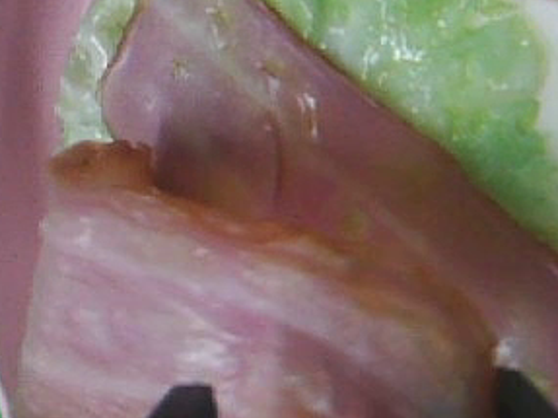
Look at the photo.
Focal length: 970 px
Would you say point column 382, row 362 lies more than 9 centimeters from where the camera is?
yes
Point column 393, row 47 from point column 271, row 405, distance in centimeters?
7.7
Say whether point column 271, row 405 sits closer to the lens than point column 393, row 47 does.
yes
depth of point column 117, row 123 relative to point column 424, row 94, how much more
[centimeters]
3.1
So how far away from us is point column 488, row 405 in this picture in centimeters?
11.0
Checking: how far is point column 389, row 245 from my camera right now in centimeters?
17.0
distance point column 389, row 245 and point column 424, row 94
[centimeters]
2.7
